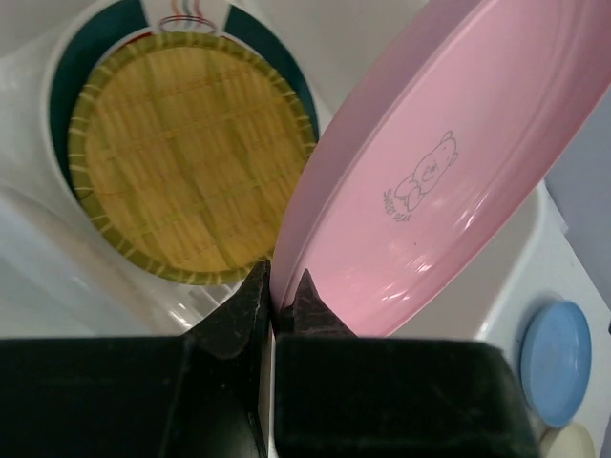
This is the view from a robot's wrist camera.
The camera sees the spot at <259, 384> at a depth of 3.4 inches.
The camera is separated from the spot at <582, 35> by 6.3 inches.
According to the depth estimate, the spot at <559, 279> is 25.4 inches from the camera.
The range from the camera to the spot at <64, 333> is 10.6 inches.
